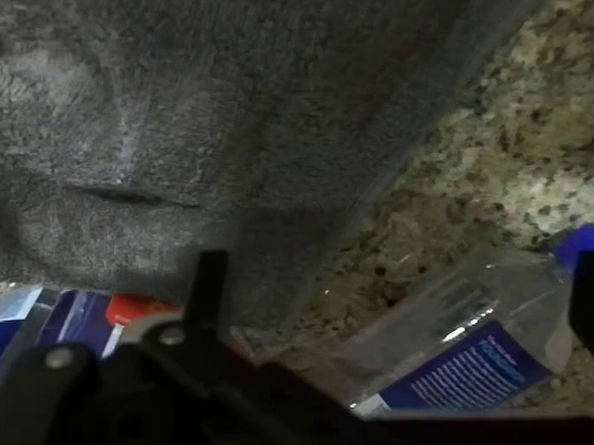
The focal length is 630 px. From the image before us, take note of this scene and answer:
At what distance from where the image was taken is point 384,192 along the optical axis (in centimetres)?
33.3

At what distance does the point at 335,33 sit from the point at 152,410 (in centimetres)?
16.5

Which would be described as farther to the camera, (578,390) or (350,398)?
(578,390)

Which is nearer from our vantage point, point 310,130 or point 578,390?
point 310,130

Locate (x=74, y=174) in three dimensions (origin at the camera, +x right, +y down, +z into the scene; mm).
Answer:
(-83, -18, 236)

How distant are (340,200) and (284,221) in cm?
3.1

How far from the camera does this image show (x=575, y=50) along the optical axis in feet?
0.945

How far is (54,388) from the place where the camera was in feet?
0.323

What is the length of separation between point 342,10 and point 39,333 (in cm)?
20.3

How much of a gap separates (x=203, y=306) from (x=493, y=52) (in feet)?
0.712

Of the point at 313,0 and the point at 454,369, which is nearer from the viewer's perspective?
the point at 313,0

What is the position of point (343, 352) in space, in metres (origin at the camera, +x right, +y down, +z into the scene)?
(0.028, 0.079, 0.385)

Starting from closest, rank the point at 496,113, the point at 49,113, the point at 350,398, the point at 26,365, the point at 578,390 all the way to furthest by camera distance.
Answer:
1. the point at 26,365
2. the point at 49,113
3. the point at 496,113
4. the point at 350,398
5. the point at 578,390

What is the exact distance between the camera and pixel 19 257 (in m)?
0.279

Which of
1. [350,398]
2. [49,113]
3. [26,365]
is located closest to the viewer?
[26,365]

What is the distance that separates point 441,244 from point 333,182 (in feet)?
0.259

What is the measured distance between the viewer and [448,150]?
320 millimetres

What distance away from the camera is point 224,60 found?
0.226 metres

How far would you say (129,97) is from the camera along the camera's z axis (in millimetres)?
223

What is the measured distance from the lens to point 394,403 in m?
0.329

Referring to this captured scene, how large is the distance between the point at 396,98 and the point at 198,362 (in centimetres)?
20.2

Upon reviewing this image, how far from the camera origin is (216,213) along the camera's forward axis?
12.55 inches

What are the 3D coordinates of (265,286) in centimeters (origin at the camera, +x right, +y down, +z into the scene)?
(-1.7, 3.4, 33.8)
